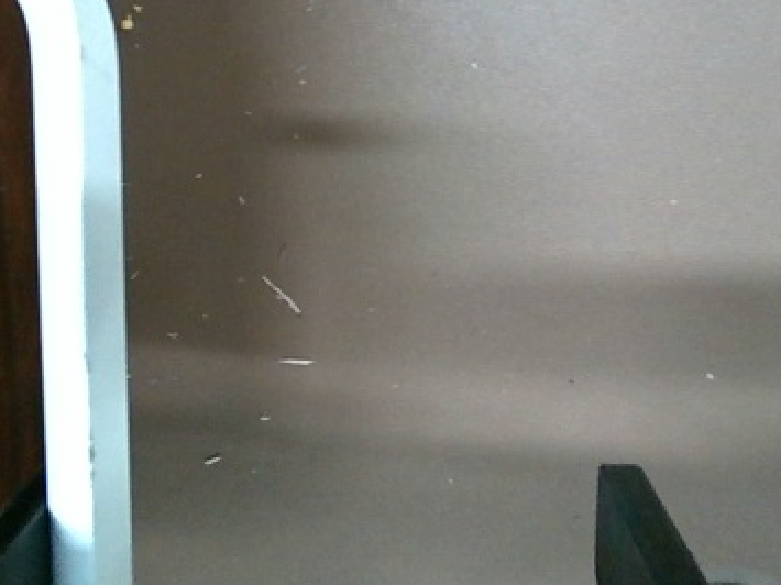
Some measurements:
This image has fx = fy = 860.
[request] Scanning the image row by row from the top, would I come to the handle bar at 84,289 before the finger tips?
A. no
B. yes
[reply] B
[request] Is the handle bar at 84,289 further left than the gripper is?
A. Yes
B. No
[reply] A
